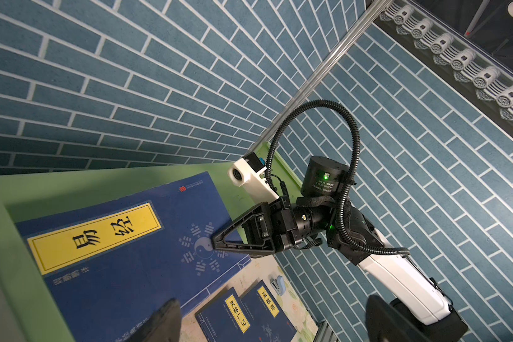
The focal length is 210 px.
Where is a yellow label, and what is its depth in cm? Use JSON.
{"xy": [59, 248], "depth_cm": 17.3}
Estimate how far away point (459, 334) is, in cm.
29.5
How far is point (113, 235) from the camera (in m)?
0.203
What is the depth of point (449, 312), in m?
0.297
